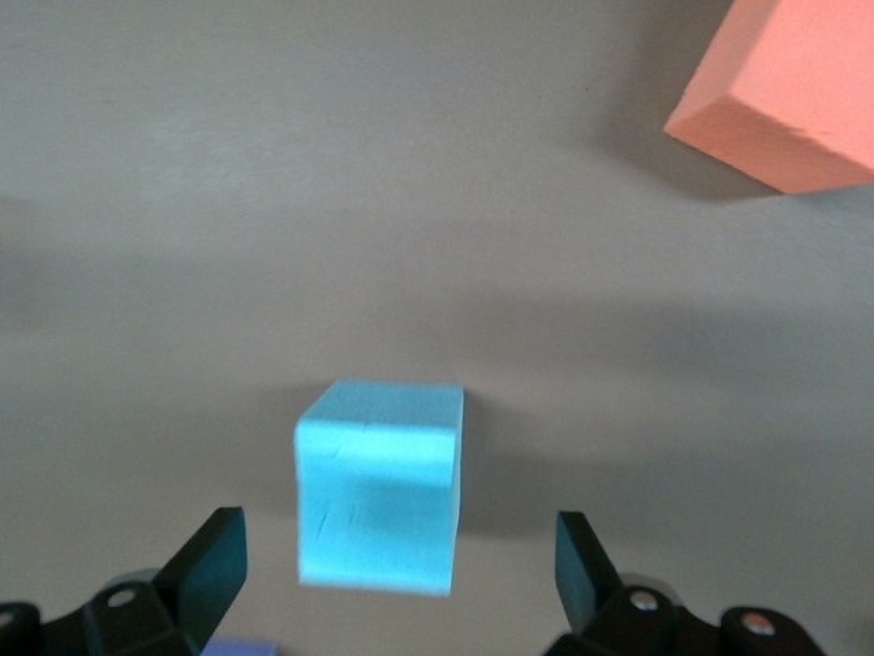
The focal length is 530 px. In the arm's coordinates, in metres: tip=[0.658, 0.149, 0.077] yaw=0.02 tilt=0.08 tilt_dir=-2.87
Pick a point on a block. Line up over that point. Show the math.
Block: at (377, 444)
Where the gripper would land: (415, 487)
Offset right in the picture ≈ -0.014 m
Offset up in the picture ≈ 0.016 m
Picture right, in the arm's axes = (cos(yaw), sin(yaw)) = (cos(0.02), sin(0.02)) = (1.000, 0.020)
Picture up, in the arm's axes = (-sin(yaw), cos(yaw)) = (-0.020, 1.000)
Move = offset right · picture right + offset up · picture up = -0.014 · (1.000, 0.020) + 0.016 · (-0.020, 1.000) = (-0.014, 0.016) m
New position = tip + move = (0.658, 0.149) + (-0.014, 0.016) = (0.644, 0.165) m
Length of the move = √((-0.014)² + 0.016²) = 0.021 m
Lined up before moving (within 0.02 m)? 0.021 ≥ 0.02, so no
